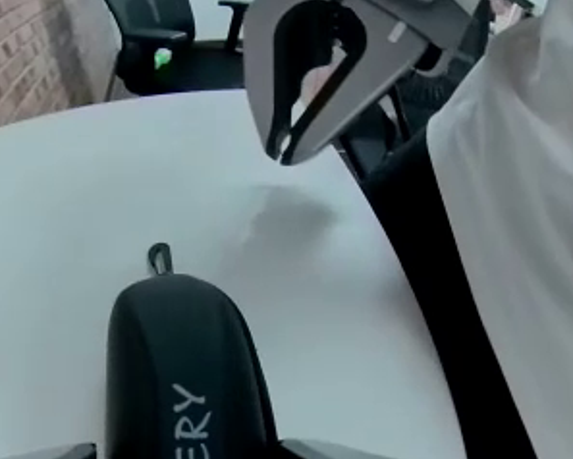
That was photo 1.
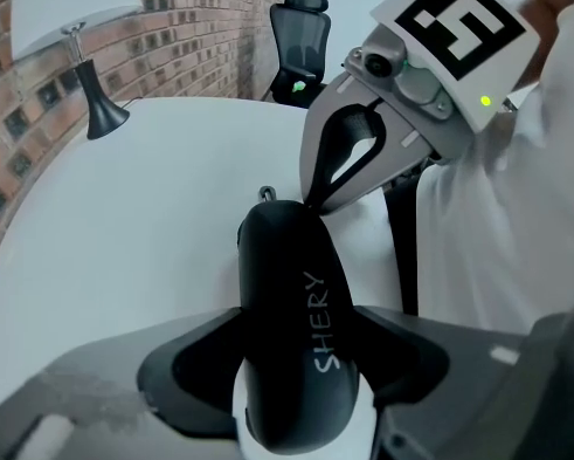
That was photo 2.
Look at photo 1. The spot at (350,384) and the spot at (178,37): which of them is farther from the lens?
Comparing the spot at (350,384) with the spot at (178,37), the object at greater depth is the spot at (178,37).
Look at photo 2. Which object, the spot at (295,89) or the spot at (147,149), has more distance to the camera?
Of the spot at (295,89) and the spot at (147,149), the one with the larger depth is the spot at (295,89).
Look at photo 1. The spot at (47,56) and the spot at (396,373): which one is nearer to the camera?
Of the spot at (47,56) and the spot at (396,373), the shallower in depth is the spot at (396,373).
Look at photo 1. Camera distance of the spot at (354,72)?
The camera sees the spot at (354,72) at a depth of 15.8 cm.
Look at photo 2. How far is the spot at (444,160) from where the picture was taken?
From the look of it, the spot at (444,160) is 8.0 cm from the camera.
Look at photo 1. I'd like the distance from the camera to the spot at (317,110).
The z-distance from the camera to the spot at (317,110) is 16.4 cm.
